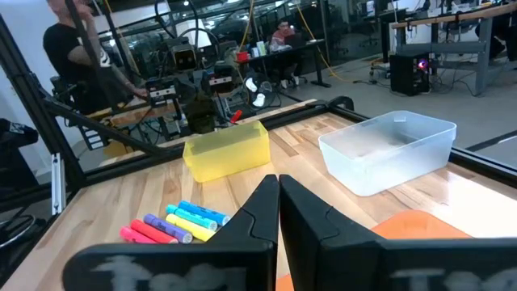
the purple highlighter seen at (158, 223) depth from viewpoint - 42 cm
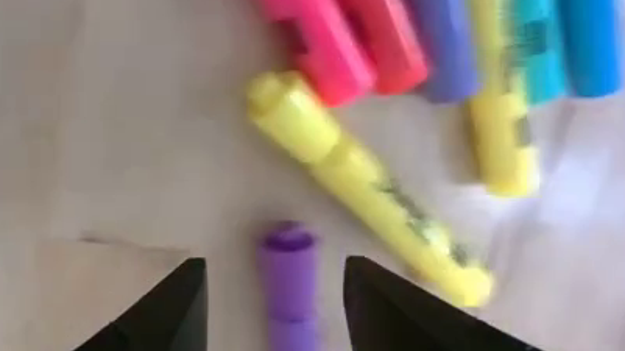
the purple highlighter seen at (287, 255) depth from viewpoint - 16 cm
